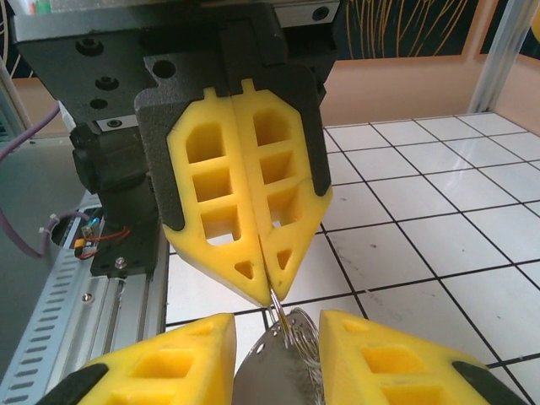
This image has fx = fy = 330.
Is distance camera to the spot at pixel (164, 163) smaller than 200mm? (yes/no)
yes
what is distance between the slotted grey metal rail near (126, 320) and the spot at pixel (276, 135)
around 306mm
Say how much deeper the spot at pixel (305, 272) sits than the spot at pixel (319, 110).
around 282mm
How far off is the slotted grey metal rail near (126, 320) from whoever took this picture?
around 335mm
